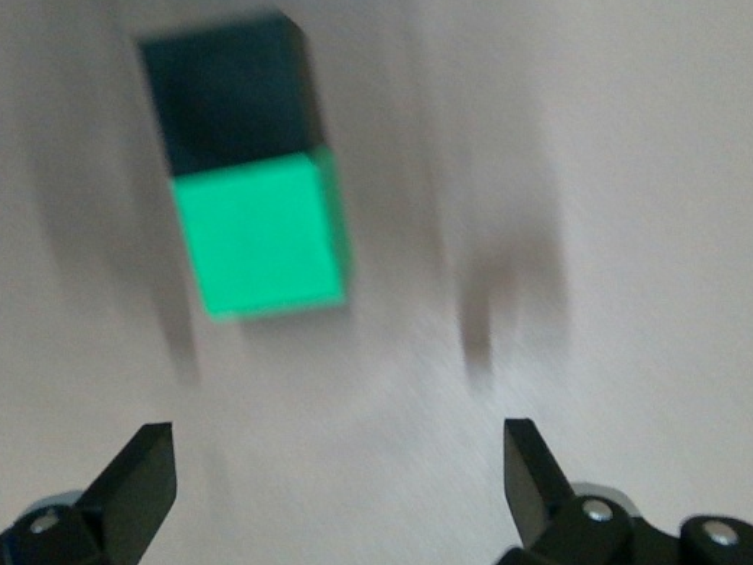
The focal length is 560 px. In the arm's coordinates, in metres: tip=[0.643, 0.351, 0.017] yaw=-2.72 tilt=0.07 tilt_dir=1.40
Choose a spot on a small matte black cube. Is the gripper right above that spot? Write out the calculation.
Small matte black cube: pixel (230, 93)
Going straight down, the gripper lands at: (345, 396)
Error right in the image ≈ -0.021 m
Error up in the image ≈ 0.096 m
Image right, in the arm's axes = (cos(yaw), sin(yaw)) = (cos(-2.72), sin(-2.72)) = (-0.912, -0.409)
Image up, in the arm's axes = (-sin(yaw), cos(yaw)) = (0.409, -0.912)
Move = error right · image right + error up · image up = -0.021 · (-0.912, -0.409) + 0.096 · (0.409, -0.912) = (0.058, -0.079) m
Goal = tip + move = (0.643, 0.351) + (0.058, -0.079) = (0.701, 0.272) m
Length of the move = √(0.058² + (-0.079)²) = 0.098 m
Lined up (within 0.02 m)? 0.098 ≥ 0.02, so no
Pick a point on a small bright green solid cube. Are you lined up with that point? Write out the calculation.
Small bright green solid cube: pixel (260, 237)
Going straight down, the gripper lands at: (345, 396)
Error right in the image ≈ -0.015 m
Error up in the image ≈ 0.062 m
Image right, in the arm's axes = (cos(yaw), sin(yaw)) = (cos(-2.72), sin(-2.72)) = (-0.912, -0.409)
Image up, in the arm's axes = (-sin(yaw), cos(yaw)) = (0.409, -0.912)
Move = error right · image right + error up · image up = -0.015 · (-0.912, -0.409) + 0.062 · (0.409, -0.912) = (0.039, -0.050) m
Goal = tip + move = (0.643, 0.351) + (0.039, -0.050) = (0.682, 0.301) m
Length of the move = √(0.039² + (-0.050)²) = 0.063 m
Lined up (within 0.02 m)? 0.063 ≥ 0.02, so no
